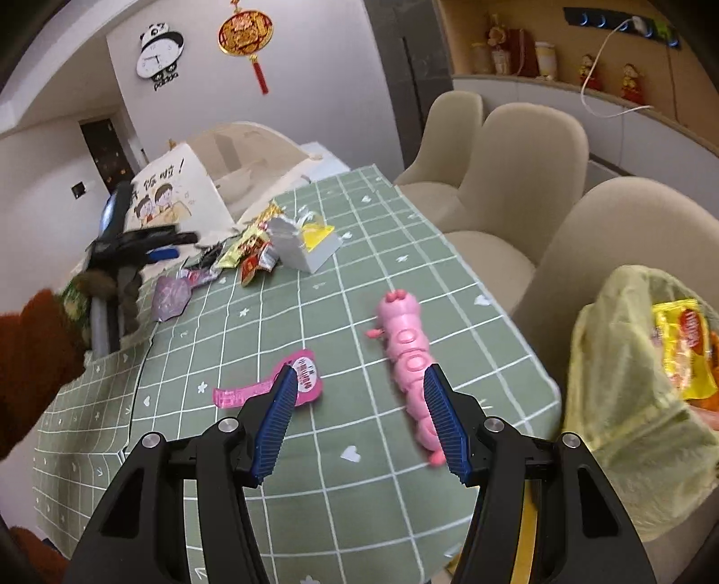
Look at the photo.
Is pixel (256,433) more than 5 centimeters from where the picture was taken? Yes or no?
yes
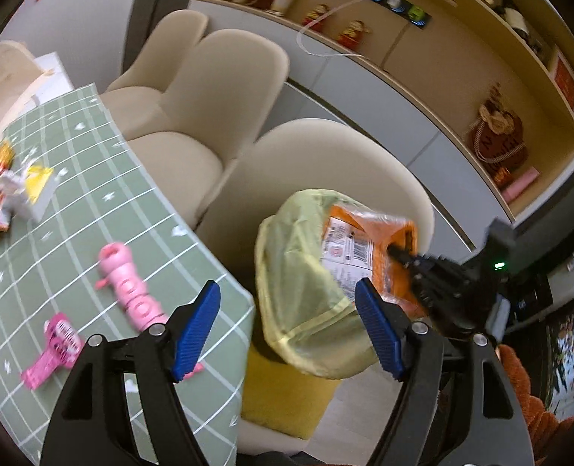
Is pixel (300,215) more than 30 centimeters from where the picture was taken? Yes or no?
no
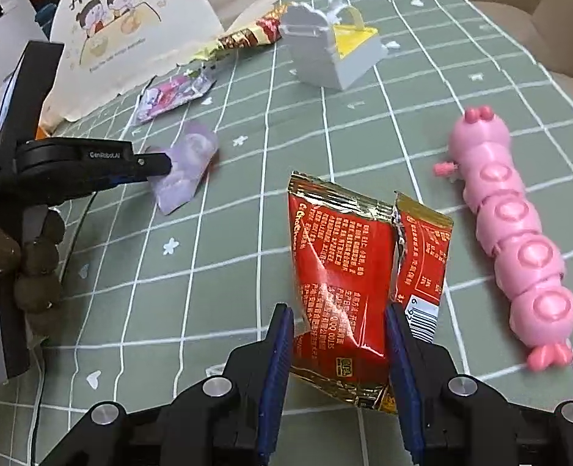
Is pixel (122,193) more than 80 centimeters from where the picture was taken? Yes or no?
no
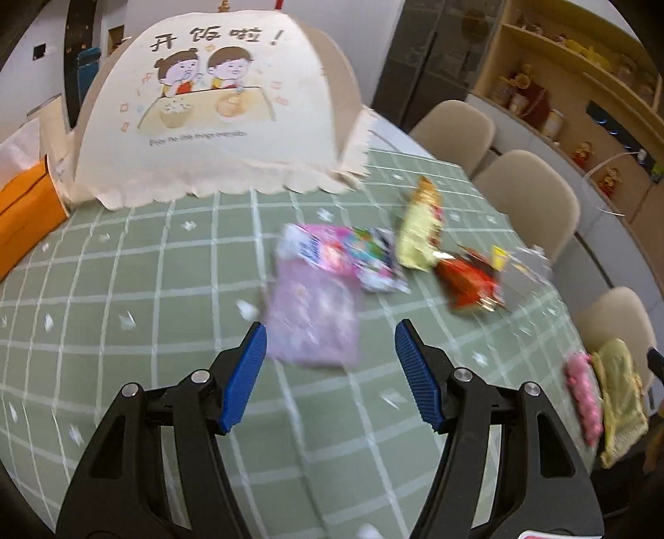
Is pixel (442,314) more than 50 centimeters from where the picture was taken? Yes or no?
no
